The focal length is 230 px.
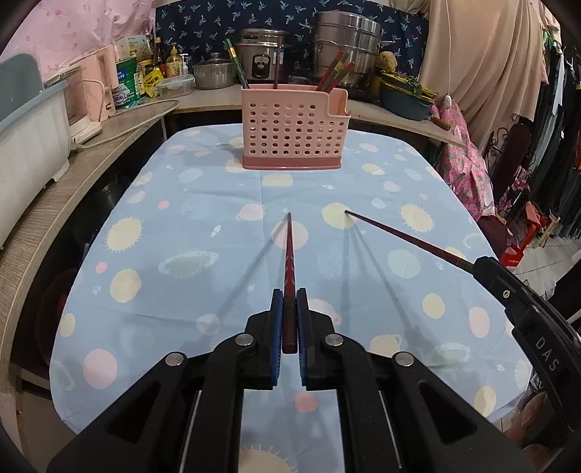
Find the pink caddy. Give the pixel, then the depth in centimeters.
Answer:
[292,128], 34.5 centimeters

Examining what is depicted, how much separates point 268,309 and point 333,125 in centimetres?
30.6

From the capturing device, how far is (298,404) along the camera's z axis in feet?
0.52

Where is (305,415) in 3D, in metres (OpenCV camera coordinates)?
(0.013, 0.154, 0.152)

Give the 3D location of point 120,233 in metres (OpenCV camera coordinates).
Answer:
(-0.247, -0.005, 0.266)

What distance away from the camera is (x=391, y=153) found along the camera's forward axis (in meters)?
0.50

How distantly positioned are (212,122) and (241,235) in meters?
0.53

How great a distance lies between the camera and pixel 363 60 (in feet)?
2.09

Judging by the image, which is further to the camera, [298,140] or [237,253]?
[298,140]

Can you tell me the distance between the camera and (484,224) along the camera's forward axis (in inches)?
32.58

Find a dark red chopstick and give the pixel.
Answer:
[289,255]

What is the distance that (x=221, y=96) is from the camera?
650 millimetres

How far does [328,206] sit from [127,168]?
1.943 ft

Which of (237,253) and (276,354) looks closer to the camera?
(276,354)

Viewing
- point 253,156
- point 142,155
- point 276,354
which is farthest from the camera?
point 142,155

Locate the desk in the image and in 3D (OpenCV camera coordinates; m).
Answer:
[200,262], at (-0.105, 0.030, 0.251)

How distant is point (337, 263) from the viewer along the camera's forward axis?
266 mm

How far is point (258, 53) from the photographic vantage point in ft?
2.22

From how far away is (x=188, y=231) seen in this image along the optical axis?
281 mm

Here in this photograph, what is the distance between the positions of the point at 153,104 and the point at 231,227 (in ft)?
1.90
